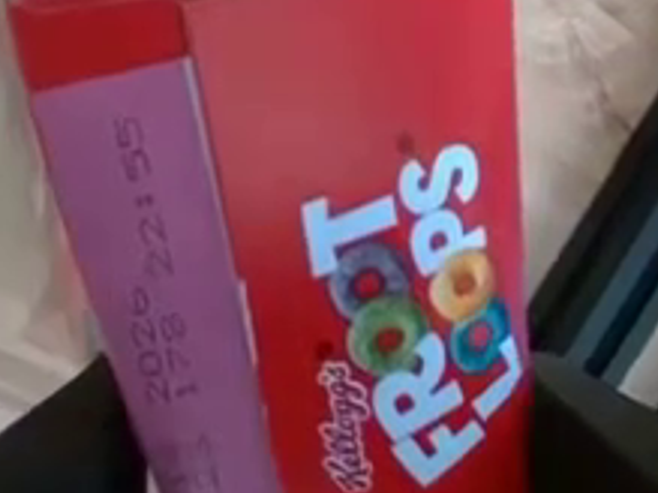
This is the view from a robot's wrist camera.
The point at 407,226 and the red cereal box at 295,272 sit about 1 cm from each other.
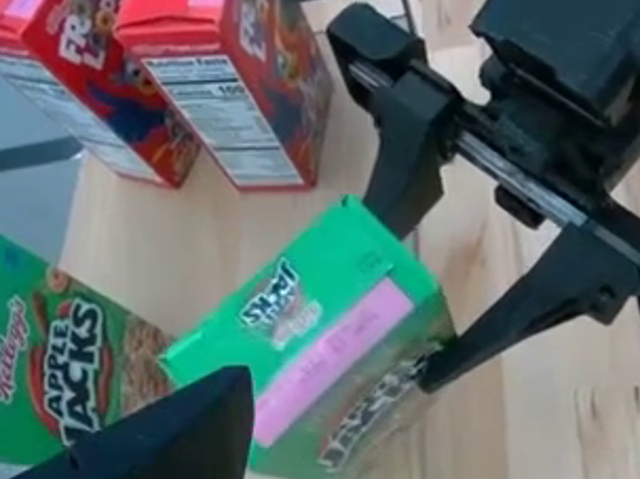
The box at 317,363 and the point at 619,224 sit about 12 cm from each other.
